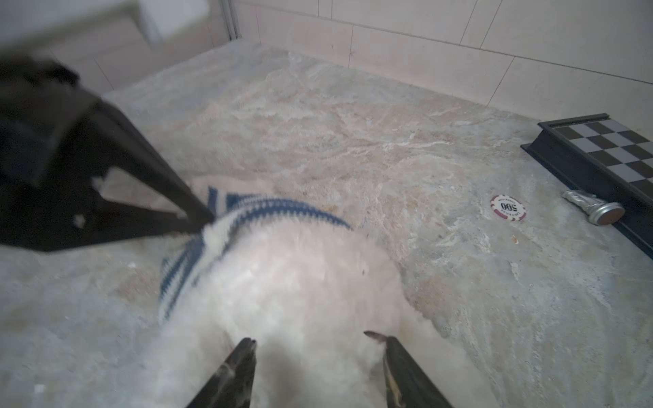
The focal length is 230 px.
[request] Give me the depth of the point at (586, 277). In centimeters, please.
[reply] ~24.7 cm
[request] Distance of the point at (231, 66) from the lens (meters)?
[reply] ~0.567 m
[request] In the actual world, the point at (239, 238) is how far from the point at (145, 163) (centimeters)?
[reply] ~5.8 cm
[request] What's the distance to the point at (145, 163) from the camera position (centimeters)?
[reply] ~11.3 cm
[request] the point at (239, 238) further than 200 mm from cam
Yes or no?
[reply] no
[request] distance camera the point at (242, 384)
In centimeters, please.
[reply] ~7.6 cm
